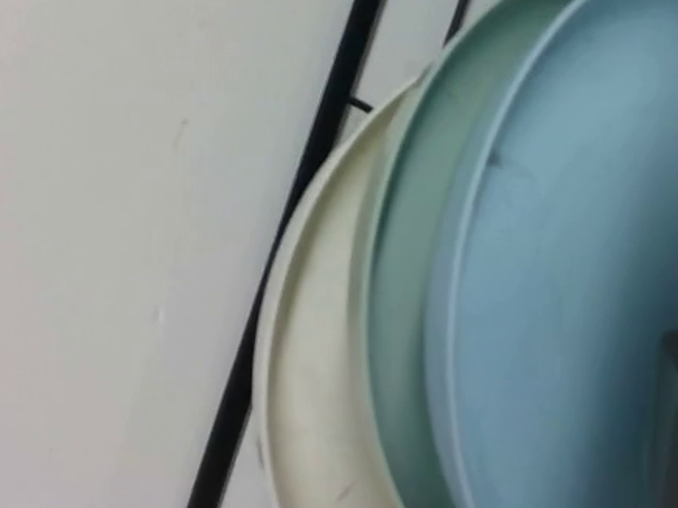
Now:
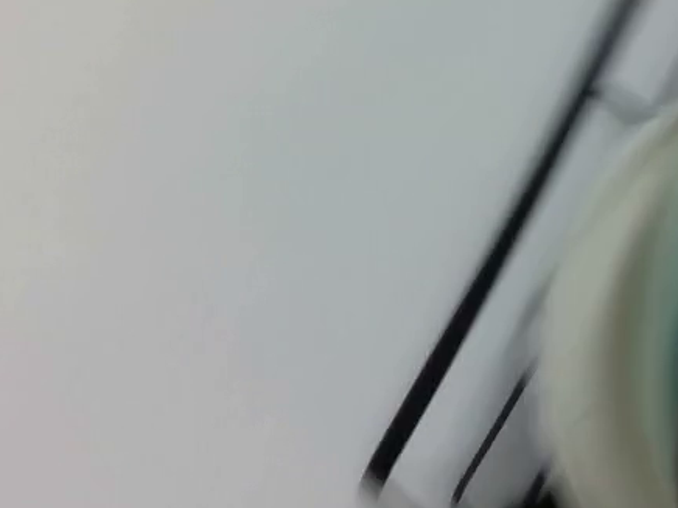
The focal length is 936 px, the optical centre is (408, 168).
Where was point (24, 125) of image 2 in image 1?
out of view
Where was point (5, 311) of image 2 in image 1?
out of view
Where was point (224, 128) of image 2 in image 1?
out of view
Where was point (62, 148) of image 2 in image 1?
out of view
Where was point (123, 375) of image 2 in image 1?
out of view
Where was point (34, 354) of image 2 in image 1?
out of view
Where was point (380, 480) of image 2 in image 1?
out of view
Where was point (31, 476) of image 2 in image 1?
out of view
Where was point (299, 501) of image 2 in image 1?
out of view
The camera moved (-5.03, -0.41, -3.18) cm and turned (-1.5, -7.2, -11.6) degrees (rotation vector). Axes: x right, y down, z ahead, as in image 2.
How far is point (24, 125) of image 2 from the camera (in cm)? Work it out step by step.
Same point in image 1: out of view, so can't triangulate
Depth ≈ 32.1 cm
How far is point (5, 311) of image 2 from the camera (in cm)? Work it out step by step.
Same point in image 1: out of view, so can't triangulate
Depth ≈ 32.7 cm
